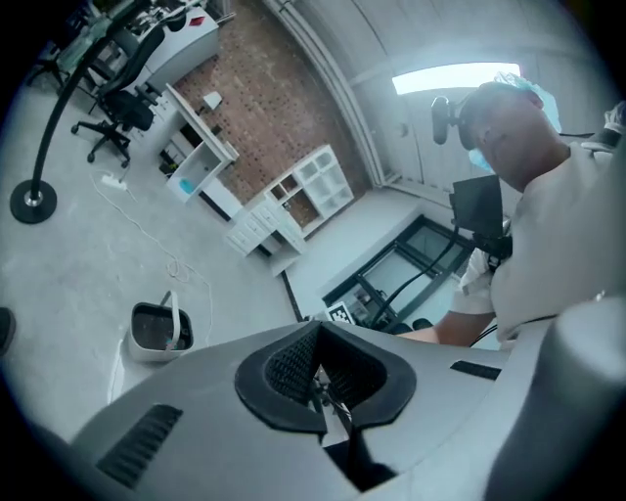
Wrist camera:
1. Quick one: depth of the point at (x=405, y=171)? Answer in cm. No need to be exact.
Maybe 222cm.
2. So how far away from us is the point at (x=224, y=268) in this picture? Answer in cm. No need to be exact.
Depth: 135cm.
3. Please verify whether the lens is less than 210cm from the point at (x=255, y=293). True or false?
true
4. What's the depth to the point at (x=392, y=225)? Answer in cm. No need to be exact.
It's 207cm away.
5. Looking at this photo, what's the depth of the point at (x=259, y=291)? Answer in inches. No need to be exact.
The point at (x=259, y=291) sits about 66in away.
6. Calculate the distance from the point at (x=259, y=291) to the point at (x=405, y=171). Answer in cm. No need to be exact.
Around 300cm, point to point.
